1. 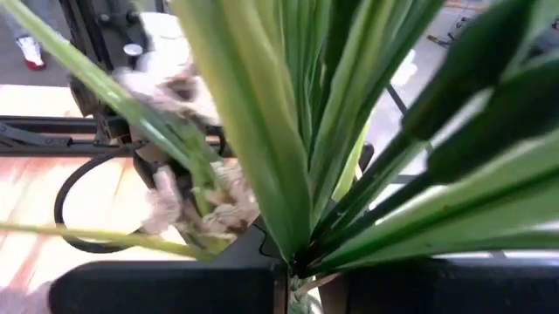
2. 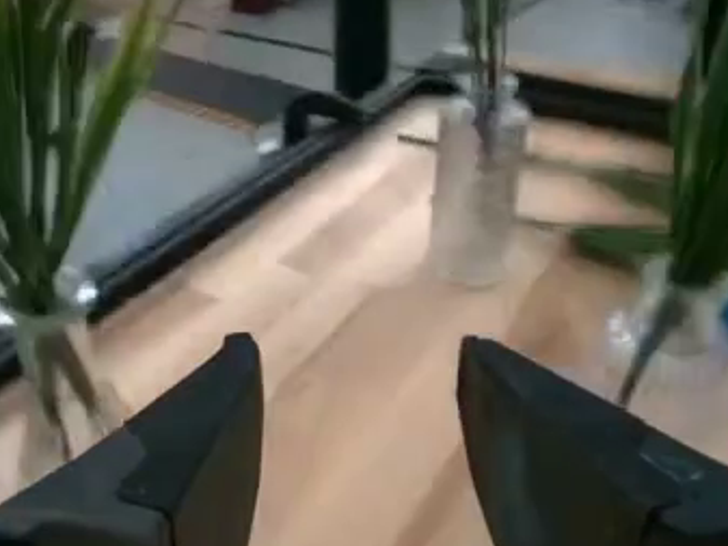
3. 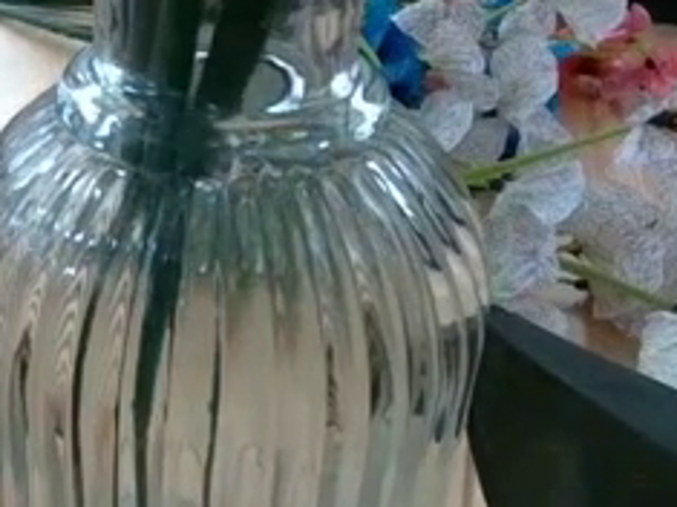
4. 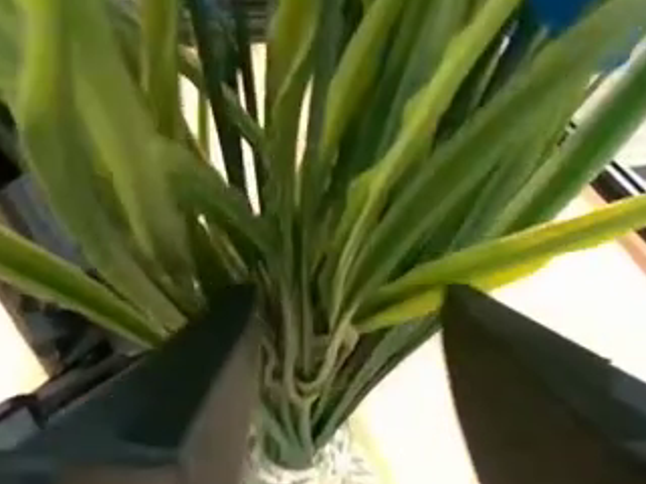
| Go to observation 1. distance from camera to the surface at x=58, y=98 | 527 mm |
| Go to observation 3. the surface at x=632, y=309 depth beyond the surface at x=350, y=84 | 151 mm |
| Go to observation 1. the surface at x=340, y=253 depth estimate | 66 mm |
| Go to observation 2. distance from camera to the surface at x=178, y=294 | 456 mm |
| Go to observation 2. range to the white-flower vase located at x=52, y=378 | 232 mm |
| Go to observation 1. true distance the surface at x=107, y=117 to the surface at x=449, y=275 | 240 mm |
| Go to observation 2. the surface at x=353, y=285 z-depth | 471 mm |
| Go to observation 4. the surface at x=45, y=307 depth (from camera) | 215 mm |
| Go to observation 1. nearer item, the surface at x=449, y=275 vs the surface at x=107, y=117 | the surface at x=449, y=275 |
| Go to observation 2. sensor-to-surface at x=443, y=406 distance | 384 mm |
